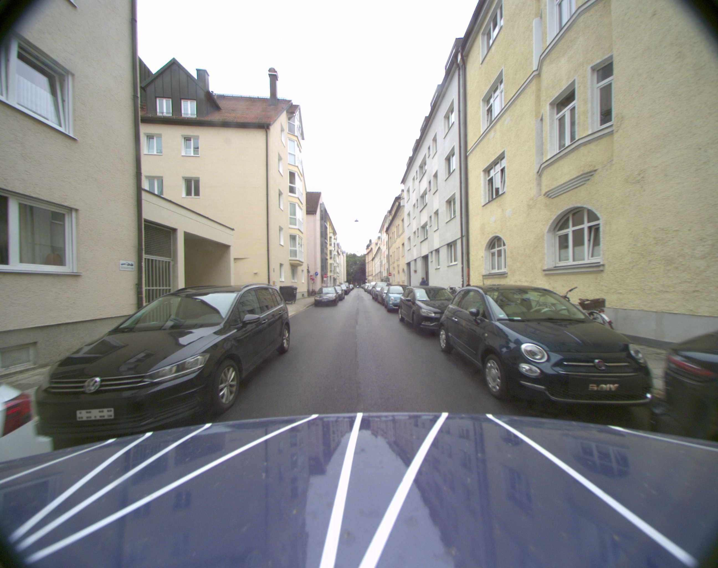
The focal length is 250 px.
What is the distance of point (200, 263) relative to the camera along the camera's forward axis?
1139 centimetres

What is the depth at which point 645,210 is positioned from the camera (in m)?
5.05

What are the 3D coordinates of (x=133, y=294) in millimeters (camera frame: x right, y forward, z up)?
(-5728, 6375, -189)

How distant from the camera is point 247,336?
3729 mm

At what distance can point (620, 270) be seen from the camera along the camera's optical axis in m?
5.55

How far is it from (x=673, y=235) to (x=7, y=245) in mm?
11645

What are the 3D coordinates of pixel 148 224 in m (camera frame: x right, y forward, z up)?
(-5.88, 6.98, 1.71)

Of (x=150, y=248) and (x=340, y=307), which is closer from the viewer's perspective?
(x=150, y=248)

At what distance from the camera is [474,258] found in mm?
12649

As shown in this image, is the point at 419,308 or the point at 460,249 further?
the point at 460,249

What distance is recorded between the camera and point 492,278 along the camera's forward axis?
35.3 ft

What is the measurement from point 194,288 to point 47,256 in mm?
6455

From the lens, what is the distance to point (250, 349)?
3.99 meters

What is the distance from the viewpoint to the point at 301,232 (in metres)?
23.2

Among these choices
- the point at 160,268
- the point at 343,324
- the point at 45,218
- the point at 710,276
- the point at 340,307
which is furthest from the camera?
the point at 340,307

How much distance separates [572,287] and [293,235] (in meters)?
19.4

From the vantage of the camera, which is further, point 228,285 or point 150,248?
point 228,285

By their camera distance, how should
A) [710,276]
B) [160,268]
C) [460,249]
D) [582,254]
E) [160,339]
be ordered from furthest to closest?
1. [460,249]
2. [160,268]
3. [582,254]
4. [710,276]
5. [160,339]

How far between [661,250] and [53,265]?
1182 centimetres

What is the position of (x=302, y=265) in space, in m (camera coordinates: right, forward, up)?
(-5.36, 23.40, 2.01)

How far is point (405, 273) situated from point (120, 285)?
27859 mm

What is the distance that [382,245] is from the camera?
6258 centimetres

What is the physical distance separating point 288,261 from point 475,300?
18.6 meters
